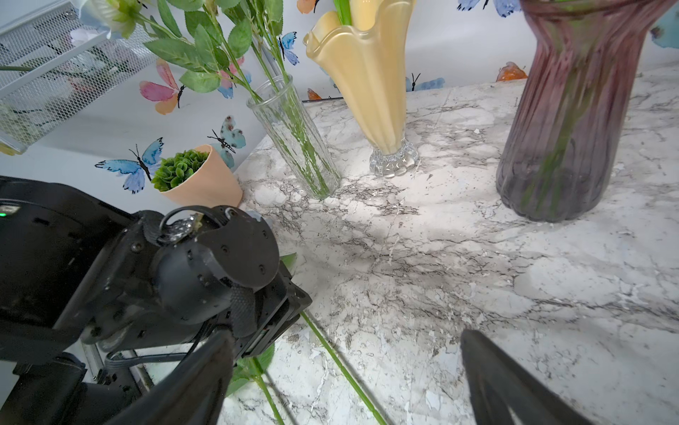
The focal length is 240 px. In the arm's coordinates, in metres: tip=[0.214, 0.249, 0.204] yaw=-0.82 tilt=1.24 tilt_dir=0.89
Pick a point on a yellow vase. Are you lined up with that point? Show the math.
Yellow vase: pixel (359, 52)
Where the gripper would land, going straight down: (419, 407)
Offset right in the picture: about 0.024 m (measured parallel to the ground, though from here the point appears left of the landing spot)
Offset up in the picture: about 0.277 m
Picture right, in the arm's axes = (cos(yaw), sin(yaw)) = (cos(-0.82), sin(-0.82)) = (0.682, -0.731)
Picture up, in the arm's axes = (-sin(yaw), cos(yaw)) = (0.731, 0.682)
Move = offset right * picture right + offset up * picture up = 0.024 * (0.682, -0.731) + 0.277 * (0.731, 0.682) = (0.219, 0.171) m
Target = tip + move = (0.214, 0.249) + (0.219, 0.171) = (0.433, 0.420) m
Length of the move = sqrt(0.219^2 + 0.171^2) = 0.278 m
Lined up (within 0.02 m)? 0.278 >= 0.02, so no
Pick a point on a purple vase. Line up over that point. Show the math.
Purple vase: pixel (555, 165)
Where the gripper would land, going straight down: (419, 407)
Offset right in the picture: about 0.181 m
Offset up in the picture: about 0.166 m
Picture right, in the arm's axes = (cos(yaw), sin(yaw)) = (cos(-0.82), sin(-0.82)) = (0.682, -0.731)
Picture up, in the arm's axes = (-sin(yaw), cos(yaw)) = (0.731, 0.682)
Move = offset right * picture right + offset up * picture up = 0.181 * (0.682, -0.731) + 0.166 * (0.731, 0.682) = (0.245, -0.019) m
Target = tip + move = (0.214, 0.249) + (0.245, -0.019) = (0.459, 0.230) m
Length of the move = sqrt(0.245^2 + (-0.019)^2) = 0.246 m
Lined up before the move (within 0.02 m)? 0.246 >= 0.02, so no
